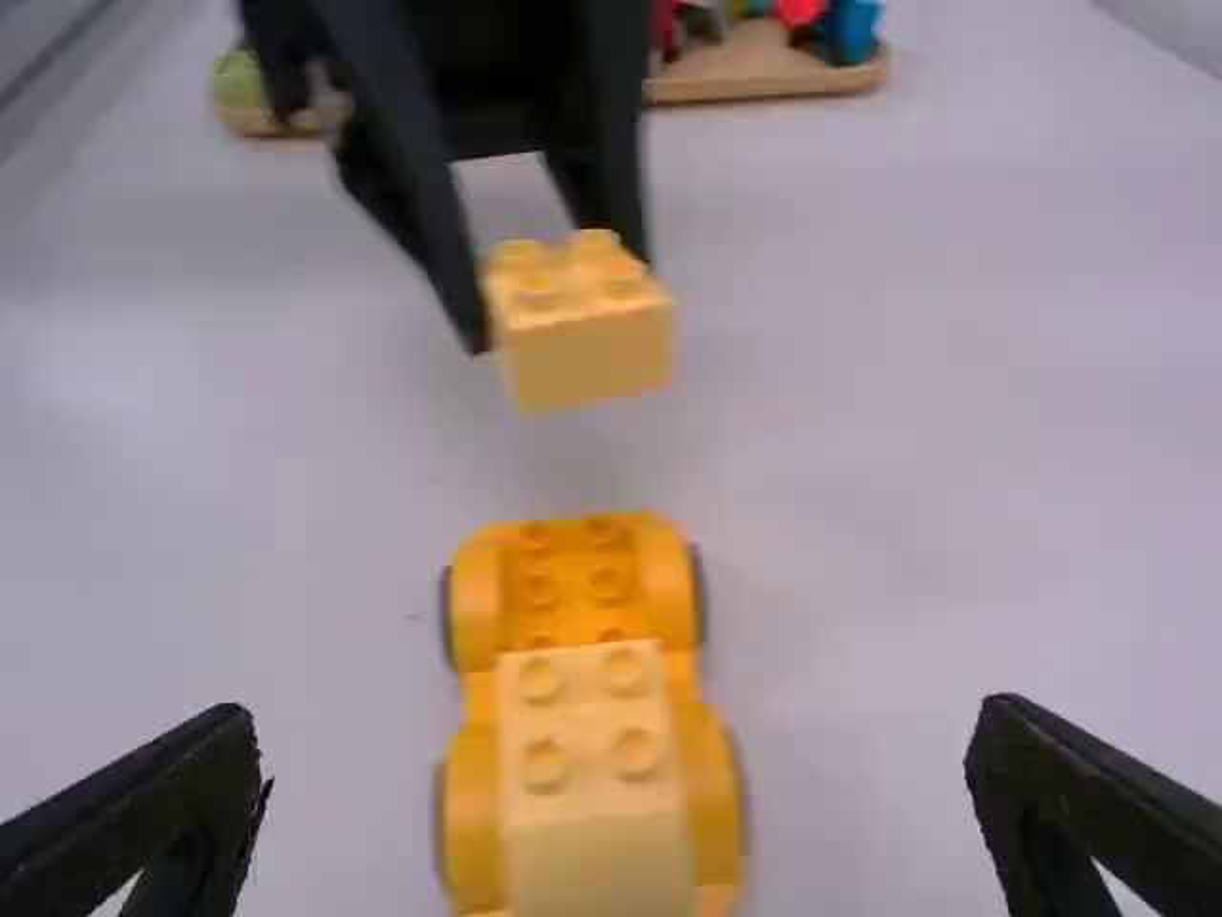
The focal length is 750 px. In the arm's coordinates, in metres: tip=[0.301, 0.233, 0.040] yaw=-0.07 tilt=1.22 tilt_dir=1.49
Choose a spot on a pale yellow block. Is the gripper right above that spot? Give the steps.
Pale yellow block: pixel (596, 822)
Where the gripper would land: (617, 850)
Offset right in the picture ~ -0.003 m
Offset up in the picture ~ 0.004 m
Picture right, in the arm's axes = (cos(yaw), sin(yaw)) = (cos(-0.07), sin(-0.07)) = (0.998, -0.070)
Picture up, in the arm's axes = (-sin(yaw), cos(yaw)) = (0.070, 0.998)
Move = offset right * picture right + offset up * picture up = -0.003 * (0.998, -0.070) + 0.004 * (0.070, 0.998) = (-0.003, 0.004) m
New position = tip + move = (0.301, 0.233) + (-0.003, 0.004) = (0.298, 0.237) m
Distance to move = sqrt((-0.003)**2 + 0.004**2) = 0.005 m
Lined up (within 0.02 m)? 0.005 < 0.02, so yes
